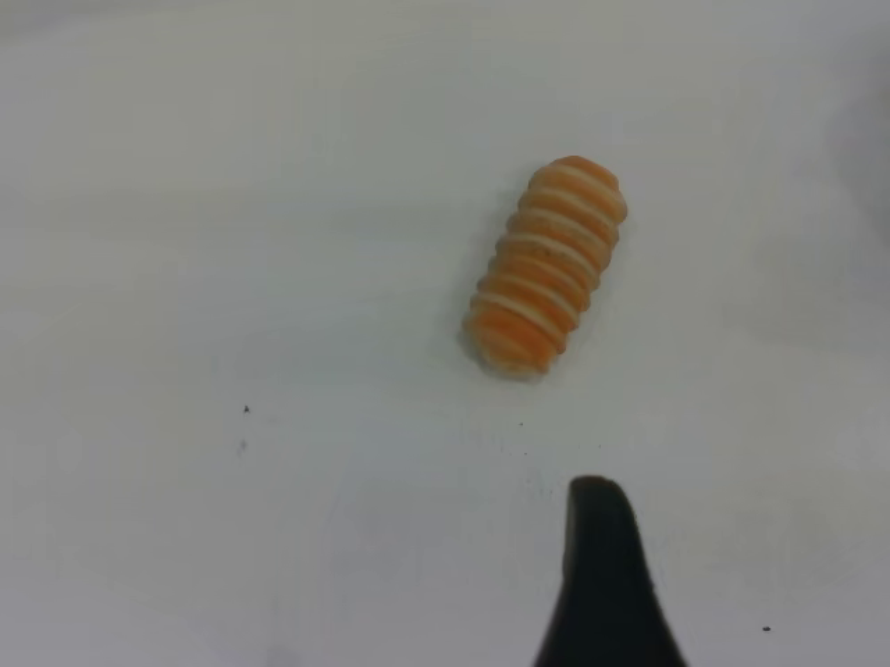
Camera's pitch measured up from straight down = 26°
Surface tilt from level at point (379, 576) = 0°
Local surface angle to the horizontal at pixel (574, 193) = 11°
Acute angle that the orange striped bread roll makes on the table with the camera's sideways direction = 65°
